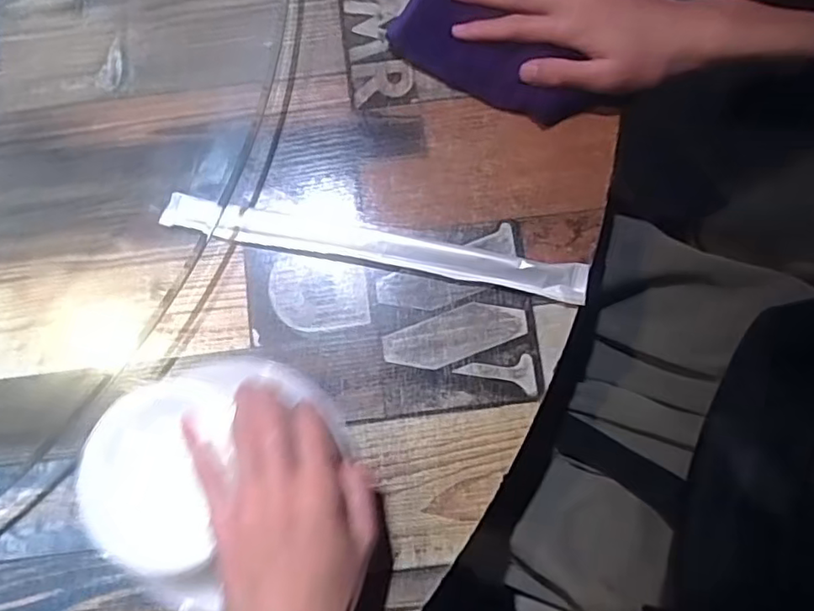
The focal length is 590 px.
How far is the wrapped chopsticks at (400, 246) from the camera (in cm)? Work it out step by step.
Edge pixels: (165, 211), (588, 284)
Real size ≈ 31.7 cm
Size in pixels = √((588 − 165)² + (284 − 211)²) = 429 px
Distance from the camera = focal length × real size / size in pixels = 590 × 31.7 / 429 = 43.6 cm
